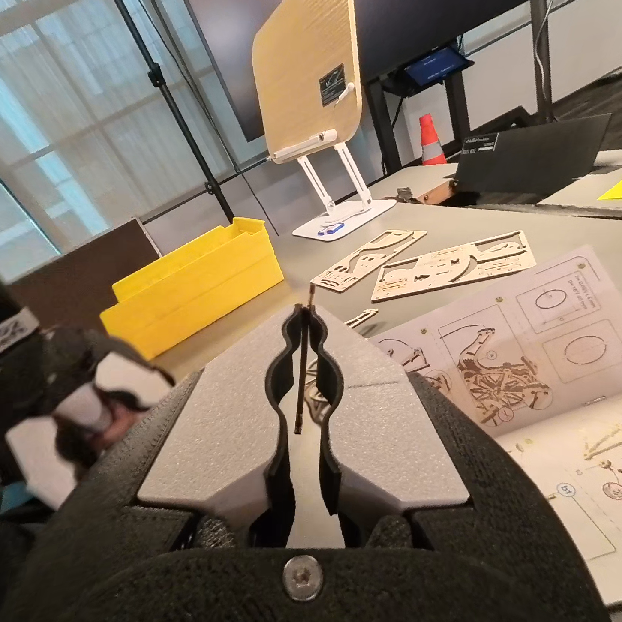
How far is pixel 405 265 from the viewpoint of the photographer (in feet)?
1.504

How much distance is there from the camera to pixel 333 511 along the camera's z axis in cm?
18.6

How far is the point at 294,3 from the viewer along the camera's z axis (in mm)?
614

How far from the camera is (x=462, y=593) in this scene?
0.045 meters

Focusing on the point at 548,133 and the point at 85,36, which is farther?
the point at 85,36

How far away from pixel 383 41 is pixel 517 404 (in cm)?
177.6

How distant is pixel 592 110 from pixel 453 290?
385.2 centimetres

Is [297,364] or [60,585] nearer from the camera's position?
[60,585]

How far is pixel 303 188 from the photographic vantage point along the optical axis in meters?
3.050

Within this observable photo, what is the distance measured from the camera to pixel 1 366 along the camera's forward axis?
0.796 feet

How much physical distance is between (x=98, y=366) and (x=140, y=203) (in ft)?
9.492

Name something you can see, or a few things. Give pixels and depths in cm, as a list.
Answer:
- tilted book stand (309, 61): 62.4 cm
- open instruction booklet (541, 372): 21.0 cm
- yellow bin (198, 288): 53.7 cm

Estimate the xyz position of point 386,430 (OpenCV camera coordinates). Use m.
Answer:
(0.017, 0.028, 0.077)

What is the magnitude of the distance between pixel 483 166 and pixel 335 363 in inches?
25.90

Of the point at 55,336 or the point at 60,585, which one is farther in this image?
the point at 55,336

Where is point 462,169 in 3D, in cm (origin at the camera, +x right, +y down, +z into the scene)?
(27.9, -25.5, 67.3)

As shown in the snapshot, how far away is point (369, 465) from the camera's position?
68mm

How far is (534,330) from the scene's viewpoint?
216mm
